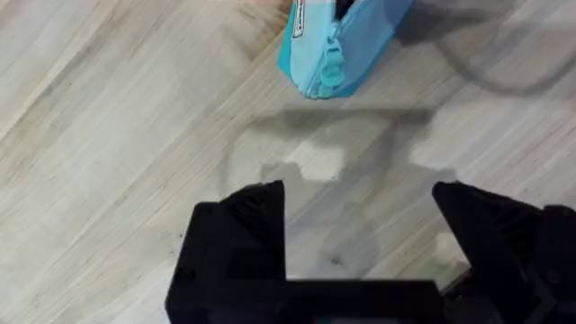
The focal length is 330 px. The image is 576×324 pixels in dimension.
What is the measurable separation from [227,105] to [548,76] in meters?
0.294

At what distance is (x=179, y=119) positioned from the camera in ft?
1.089

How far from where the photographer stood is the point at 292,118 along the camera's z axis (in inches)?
12.56

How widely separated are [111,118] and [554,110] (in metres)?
0.424

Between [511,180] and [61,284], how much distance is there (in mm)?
474

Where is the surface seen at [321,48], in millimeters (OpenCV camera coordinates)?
(25, -82, 230)

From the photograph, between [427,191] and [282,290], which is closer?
[282,290]

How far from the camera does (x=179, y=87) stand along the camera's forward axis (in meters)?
0.329

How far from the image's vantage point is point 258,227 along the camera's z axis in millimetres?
162

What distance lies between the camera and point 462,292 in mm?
299

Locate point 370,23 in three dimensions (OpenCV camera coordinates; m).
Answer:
(0.060, -0.099, 0.230)

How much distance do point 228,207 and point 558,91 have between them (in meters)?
0.311

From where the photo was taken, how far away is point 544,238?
5.90 inches

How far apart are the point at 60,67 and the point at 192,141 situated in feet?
0.529

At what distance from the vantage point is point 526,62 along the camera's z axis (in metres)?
0.292

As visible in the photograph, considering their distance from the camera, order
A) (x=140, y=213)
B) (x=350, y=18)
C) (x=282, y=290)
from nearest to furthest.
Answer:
(x=282, y=290), (x=350, y=18), (x=140, y=213)

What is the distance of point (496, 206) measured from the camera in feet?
0.566

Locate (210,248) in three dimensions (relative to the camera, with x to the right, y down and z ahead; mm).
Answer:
(-32, 35, 138)

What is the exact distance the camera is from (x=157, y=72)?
0.331 metres

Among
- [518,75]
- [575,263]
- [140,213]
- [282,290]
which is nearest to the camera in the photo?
[282,290]

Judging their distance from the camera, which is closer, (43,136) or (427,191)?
(427,191)

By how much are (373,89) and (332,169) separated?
0.278ft

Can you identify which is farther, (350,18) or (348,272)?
(348,272)
